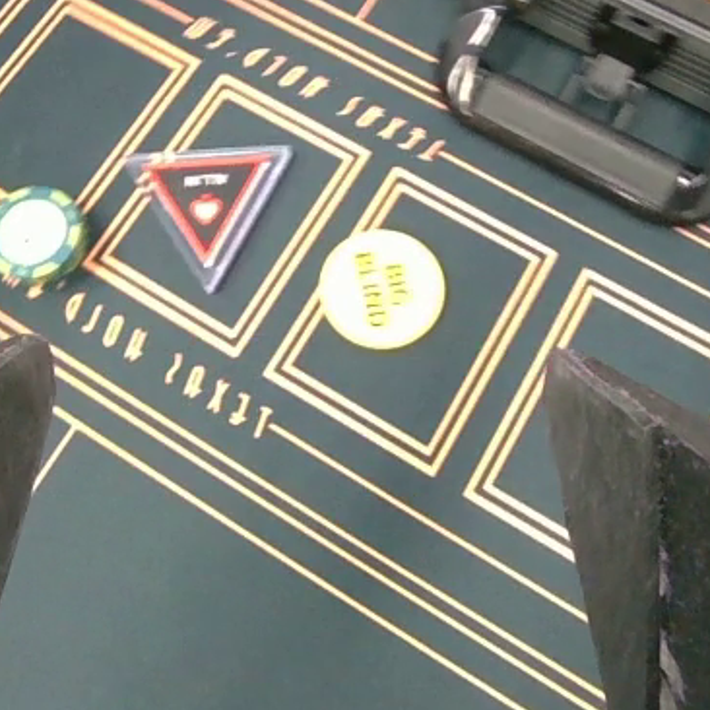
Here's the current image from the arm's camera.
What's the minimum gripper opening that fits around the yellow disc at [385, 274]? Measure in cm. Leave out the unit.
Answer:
5.1
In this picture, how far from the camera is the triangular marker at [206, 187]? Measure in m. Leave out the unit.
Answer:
0.354
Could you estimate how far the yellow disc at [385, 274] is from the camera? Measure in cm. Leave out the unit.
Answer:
34.5
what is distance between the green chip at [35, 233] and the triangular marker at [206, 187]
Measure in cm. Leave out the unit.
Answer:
7.2
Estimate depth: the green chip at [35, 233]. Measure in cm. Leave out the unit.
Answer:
33.8
